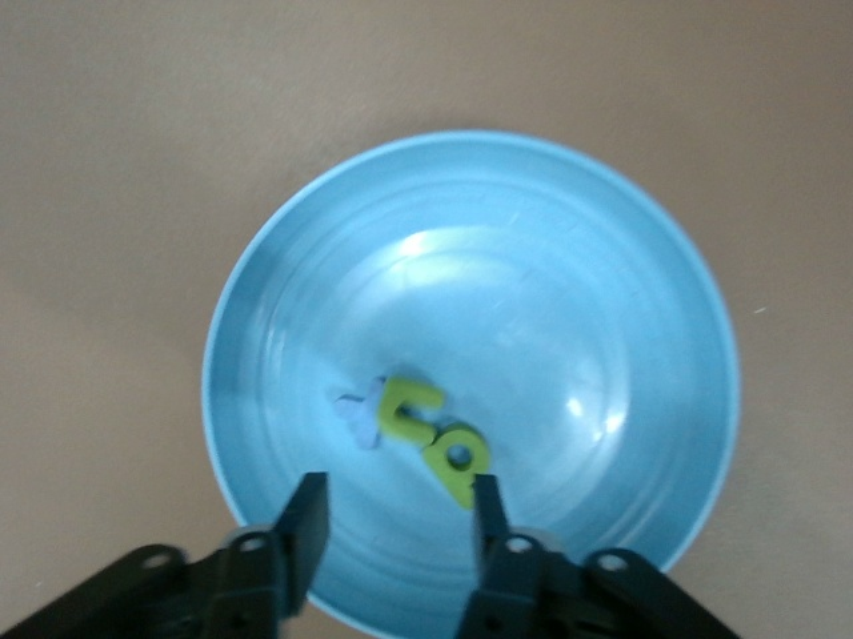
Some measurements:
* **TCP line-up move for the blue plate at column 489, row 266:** right 1.3 inches, up 3.2 inches
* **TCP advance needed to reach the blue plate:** 1.9 inches
